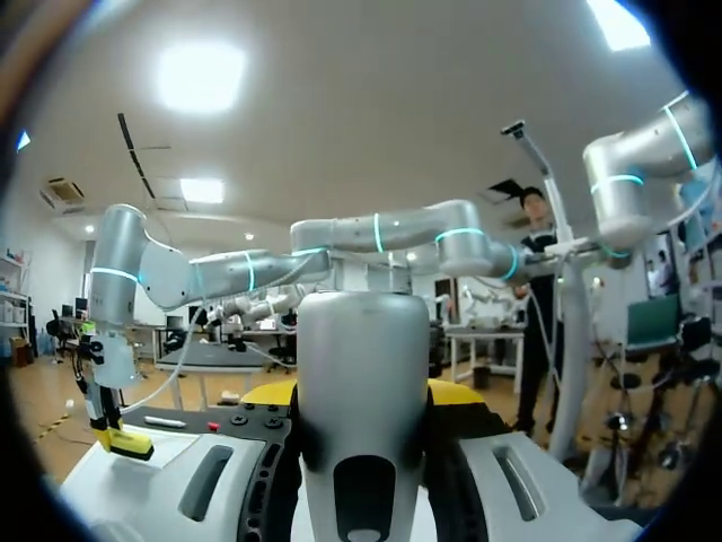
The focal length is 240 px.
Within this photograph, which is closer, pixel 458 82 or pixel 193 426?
pixel 193 426

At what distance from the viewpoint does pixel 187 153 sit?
1707 millimetres

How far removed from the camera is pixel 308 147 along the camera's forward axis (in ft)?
6.84

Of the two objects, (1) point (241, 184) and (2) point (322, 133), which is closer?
(2) point (322, 133)

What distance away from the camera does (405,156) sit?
229.2 centimetres

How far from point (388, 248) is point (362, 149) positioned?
6.598 feet

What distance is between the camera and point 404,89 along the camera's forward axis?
139.1 cm

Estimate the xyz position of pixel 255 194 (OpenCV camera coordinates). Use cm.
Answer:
(-151.9, -115.5, 287.2)

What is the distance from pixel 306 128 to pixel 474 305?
3175 mm

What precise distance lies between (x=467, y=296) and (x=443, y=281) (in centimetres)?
316.8

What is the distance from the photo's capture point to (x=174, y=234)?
340.6 centimetres

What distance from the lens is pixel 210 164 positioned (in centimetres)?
201.6

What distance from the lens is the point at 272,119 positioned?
160.6cm

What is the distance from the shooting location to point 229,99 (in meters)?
1.20

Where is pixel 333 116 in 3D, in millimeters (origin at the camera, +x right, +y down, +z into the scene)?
(-285, -1388, 1689)

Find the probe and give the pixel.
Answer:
(361,374)

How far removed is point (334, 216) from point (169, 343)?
3630 mm

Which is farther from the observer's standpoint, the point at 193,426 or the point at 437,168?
the point at 437,168
